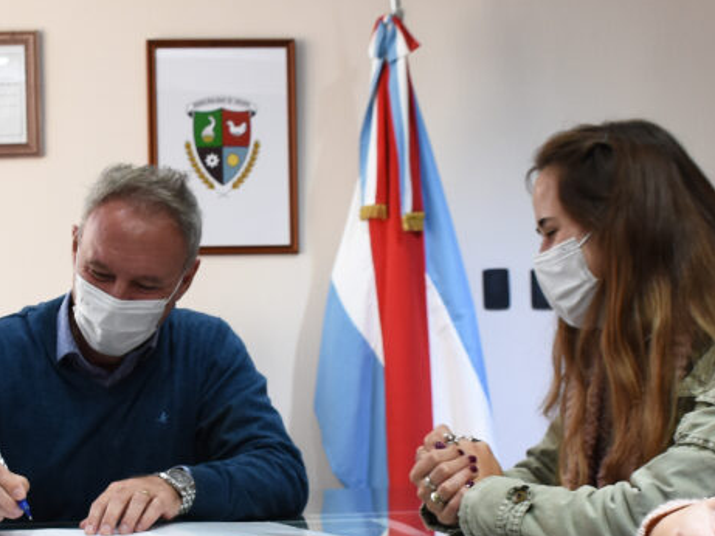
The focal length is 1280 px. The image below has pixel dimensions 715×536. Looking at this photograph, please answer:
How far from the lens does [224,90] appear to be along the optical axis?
14.4ft

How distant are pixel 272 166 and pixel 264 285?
41 centimetres

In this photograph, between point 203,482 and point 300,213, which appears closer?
point 203,482

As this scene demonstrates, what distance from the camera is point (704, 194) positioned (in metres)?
2.02

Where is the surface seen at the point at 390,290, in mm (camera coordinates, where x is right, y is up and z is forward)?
(99, -75, 4227)

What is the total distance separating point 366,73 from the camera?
14.9 ft

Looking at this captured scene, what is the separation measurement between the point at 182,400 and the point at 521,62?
8.69 feet

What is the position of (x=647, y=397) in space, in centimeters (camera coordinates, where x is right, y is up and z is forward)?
(41, -19, 189)

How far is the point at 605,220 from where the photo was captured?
2.03m

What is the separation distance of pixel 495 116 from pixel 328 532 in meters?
2.90

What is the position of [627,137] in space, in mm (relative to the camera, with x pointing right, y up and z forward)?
(408, 199, 2082)

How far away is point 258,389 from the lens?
2424 millimetres

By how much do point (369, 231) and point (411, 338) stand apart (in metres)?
0.38

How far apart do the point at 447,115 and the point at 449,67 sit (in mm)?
167

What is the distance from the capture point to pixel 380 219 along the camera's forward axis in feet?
14.0

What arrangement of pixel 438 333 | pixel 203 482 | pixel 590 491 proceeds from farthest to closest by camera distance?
pixel 438 333, pixel 203 482, pixel 590 491

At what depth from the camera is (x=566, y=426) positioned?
2.11m

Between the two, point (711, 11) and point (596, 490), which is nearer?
point (596, 490)

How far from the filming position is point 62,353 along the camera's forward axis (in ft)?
7.55

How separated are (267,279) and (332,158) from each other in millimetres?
477

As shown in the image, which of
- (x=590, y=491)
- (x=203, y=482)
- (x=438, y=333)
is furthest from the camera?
(x=438, y=333)

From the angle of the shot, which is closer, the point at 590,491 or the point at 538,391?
the point at 590,491

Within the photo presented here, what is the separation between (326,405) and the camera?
423 centimetres
